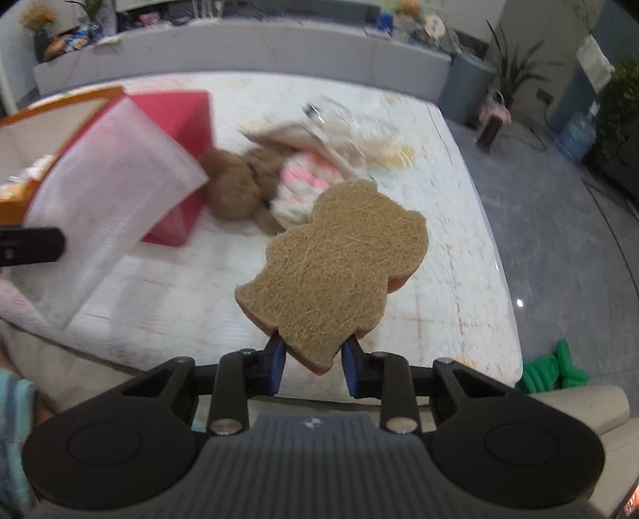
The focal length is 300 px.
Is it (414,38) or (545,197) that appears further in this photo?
(414,38)

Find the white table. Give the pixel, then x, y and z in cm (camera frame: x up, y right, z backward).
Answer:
[459,260], at (1.1, 16.2, -31.4)

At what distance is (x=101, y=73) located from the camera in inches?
51.52

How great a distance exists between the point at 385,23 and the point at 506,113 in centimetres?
88.0

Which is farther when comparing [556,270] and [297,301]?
[556,270]

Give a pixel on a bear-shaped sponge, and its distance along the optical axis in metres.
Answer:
(335, 272), 0.138 metres

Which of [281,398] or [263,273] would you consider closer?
[263,273]

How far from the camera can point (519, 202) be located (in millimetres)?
1064

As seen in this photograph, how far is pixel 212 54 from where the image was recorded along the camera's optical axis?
1332 millimetres

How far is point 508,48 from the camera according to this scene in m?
1.177

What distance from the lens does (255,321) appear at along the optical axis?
0.135 meters

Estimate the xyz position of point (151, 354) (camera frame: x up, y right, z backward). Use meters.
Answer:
(-0.073, -0.142, -0.222)

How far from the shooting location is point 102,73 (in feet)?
4.303

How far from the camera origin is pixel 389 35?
4.239 feet

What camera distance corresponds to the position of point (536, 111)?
5.057 feet

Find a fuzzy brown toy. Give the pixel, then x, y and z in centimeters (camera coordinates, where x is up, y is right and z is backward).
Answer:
(239, 184), at (8.2, -7.4, -27.1)

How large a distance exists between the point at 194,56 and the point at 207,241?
1.741m

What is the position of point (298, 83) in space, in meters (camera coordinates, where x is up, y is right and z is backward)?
(0.369, -0.036, -0.508)

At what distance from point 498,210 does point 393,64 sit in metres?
1.012

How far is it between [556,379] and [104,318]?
40.32 inches
